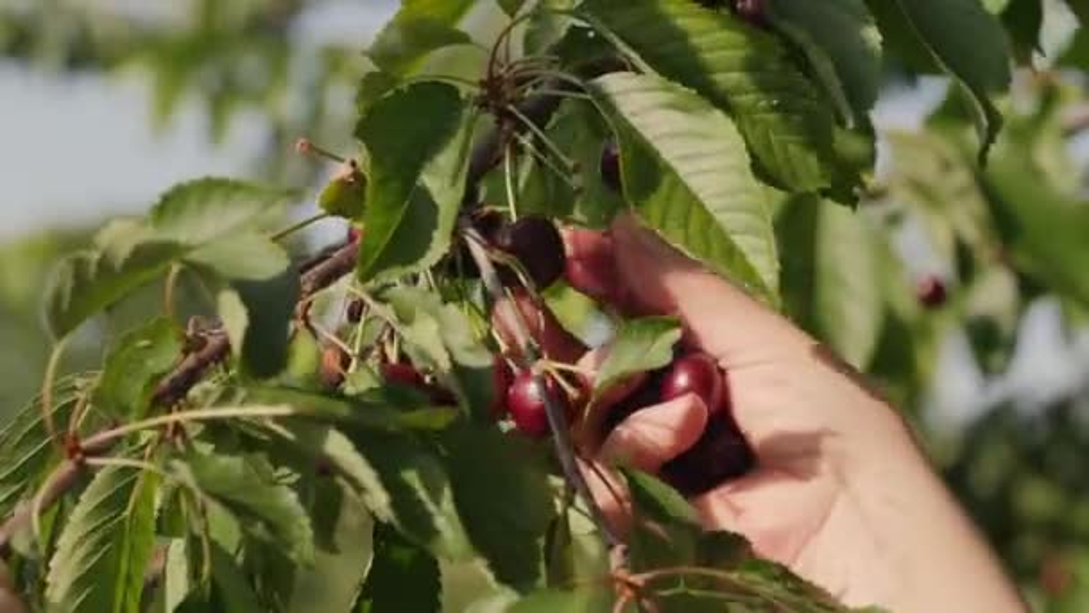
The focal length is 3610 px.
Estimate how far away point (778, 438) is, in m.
1.172
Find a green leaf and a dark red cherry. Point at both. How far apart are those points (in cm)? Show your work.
Green leaf: pixel (692, 178), depth ≈ 109.8 cm
Dark red cherry: pixel (711, 457), depth ≈ 117.1 cm
Difference in the image plane ≈ 8.8 cm
Depth difference = 117.1 - 109.8 = 7.3 cm
Distance = √(difference in the image plane² + depth difference²) = √(8.8² + 7.3²) = 11.4 cm
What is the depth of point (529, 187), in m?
1.164
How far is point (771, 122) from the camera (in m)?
1.129
